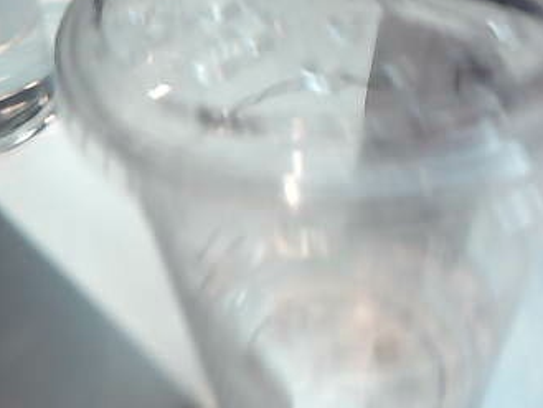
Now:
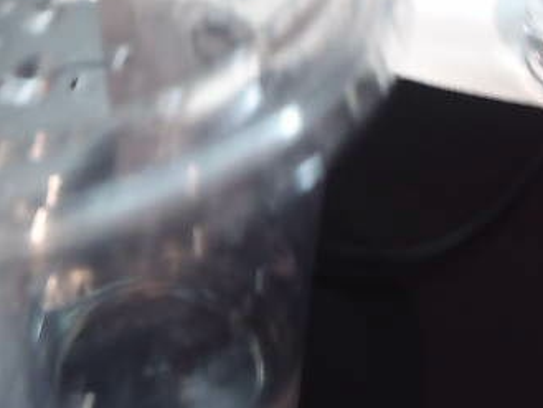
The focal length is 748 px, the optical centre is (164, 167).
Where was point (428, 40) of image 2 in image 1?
out of view
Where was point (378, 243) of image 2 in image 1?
out of view
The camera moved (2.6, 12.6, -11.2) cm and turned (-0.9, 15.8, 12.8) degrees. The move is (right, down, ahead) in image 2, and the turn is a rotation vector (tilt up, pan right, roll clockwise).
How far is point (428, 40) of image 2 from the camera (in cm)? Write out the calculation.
Same point in image 1: out of view, so can't triangulate
Depth ~ 26.8 cm
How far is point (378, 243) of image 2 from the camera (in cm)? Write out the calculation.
Same point in image 1: out of view, so can't triangulate
Depth ~ 20.4 cm
